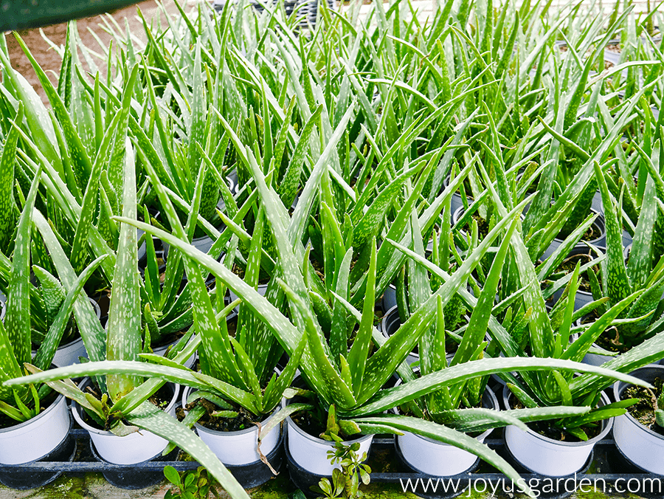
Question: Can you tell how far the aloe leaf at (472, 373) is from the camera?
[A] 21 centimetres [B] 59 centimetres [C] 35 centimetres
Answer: [B]

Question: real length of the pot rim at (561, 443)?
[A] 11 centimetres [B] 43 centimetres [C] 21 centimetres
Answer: [A]

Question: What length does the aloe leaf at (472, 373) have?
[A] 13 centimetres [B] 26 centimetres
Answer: [B]

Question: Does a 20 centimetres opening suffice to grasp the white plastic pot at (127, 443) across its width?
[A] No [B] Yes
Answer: [B]

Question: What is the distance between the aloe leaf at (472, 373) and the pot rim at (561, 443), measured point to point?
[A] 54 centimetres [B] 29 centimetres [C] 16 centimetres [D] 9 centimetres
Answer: [C]

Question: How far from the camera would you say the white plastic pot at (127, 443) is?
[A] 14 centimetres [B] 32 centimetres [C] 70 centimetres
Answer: [C]

